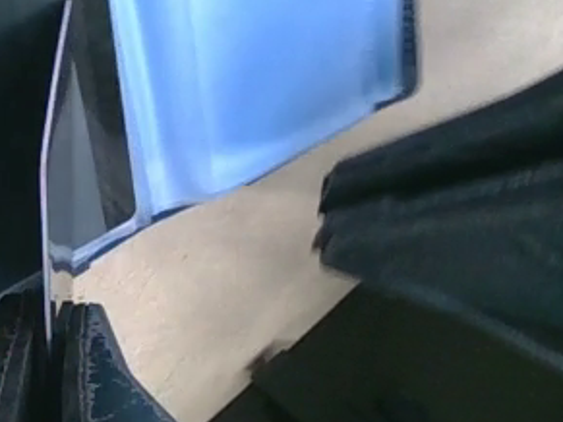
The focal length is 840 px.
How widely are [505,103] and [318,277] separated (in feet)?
0.355

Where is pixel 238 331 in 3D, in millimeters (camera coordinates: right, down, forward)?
(-14, 36, 252)

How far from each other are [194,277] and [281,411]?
5.9cm

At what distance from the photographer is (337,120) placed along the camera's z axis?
215 millimetres

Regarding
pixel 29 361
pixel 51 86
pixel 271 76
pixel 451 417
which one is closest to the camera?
pixel 29 361

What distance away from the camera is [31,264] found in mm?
165

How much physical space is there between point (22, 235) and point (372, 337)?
0.467ft

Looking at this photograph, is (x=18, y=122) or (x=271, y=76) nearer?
(x=18, y=122)

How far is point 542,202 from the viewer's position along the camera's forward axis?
159mm

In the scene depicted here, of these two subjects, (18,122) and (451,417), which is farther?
(451,417)

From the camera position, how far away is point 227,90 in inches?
7.31

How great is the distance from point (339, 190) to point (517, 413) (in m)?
0.098

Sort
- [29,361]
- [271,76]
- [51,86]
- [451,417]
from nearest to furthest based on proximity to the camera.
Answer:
[29,361] < [51,86] < [271,76] < [451,417]

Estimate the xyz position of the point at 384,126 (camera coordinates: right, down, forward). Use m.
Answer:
(0.028, -0.025, 0.258)

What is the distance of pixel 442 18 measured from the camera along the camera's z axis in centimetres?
25.3

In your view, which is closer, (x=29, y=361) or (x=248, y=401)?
(x=29, y=361)

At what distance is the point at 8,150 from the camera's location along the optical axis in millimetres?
149

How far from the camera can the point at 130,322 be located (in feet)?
0.699

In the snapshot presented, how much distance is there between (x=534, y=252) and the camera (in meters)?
0.167

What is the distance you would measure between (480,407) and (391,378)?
0.026 metres

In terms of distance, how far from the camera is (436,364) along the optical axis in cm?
26.2

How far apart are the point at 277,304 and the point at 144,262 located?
6.3 cm

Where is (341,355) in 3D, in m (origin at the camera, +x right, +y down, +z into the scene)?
(0.017, 0.044, 0.271)
